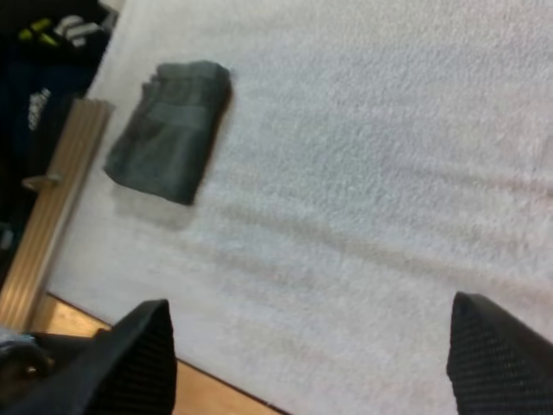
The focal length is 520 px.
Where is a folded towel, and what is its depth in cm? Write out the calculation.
Location: (168, 129)
Opposite edges: (146, 192), (189, 62)
Apparent size = √((189 - 146)² + (192 - 62)²) = 137 px
True size ≈ 14.8 cm
Depth = focal length × true size / apparent size = 520 × 14.8 / 137 = 56.2 cm
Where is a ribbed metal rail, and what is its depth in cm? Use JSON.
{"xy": [47, 217], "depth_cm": 69.8}
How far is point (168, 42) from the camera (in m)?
0.66
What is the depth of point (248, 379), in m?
0.45
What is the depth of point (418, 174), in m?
0.40
